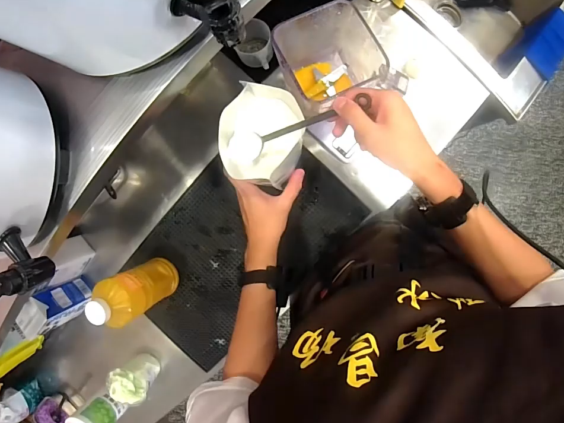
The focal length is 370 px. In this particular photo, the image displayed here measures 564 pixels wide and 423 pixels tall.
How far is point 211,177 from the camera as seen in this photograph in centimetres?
72.2

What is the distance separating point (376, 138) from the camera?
0.386 meters

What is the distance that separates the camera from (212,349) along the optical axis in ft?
2.388

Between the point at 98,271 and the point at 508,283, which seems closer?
the point at 508,283

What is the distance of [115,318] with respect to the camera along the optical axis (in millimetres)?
507

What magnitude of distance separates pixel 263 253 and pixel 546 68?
2.461ft

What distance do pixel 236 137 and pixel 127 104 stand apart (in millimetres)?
193

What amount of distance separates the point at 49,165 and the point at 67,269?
437 mm

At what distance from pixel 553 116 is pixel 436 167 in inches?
58.90

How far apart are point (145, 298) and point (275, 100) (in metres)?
0.386

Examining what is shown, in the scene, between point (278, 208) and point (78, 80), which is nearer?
point (78, 80)

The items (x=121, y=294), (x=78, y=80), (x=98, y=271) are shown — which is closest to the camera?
(x=78, y=80)

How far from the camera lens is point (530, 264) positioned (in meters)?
0.346

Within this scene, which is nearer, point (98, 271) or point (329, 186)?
point (329, 186)

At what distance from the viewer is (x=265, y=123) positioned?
0.523m

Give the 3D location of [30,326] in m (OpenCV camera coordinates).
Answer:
(-0.501, 0.233, 0.574)

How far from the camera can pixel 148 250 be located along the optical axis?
736mm

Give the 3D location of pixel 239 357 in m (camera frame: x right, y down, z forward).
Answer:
(-0.056, 0.198, 0.464)

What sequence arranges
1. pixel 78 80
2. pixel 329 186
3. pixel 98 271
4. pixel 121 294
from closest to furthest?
pixel 78 80 < pixel 121 294 < pixel 329 186 < pixel 98 271

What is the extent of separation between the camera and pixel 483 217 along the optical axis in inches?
14.34

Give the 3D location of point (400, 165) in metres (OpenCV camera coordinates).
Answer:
(0.129, -0.050, 0.382)

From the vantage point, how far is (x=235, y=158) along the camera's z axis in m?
0.508

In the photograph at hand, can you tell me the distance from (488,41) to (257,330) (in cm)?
104.5
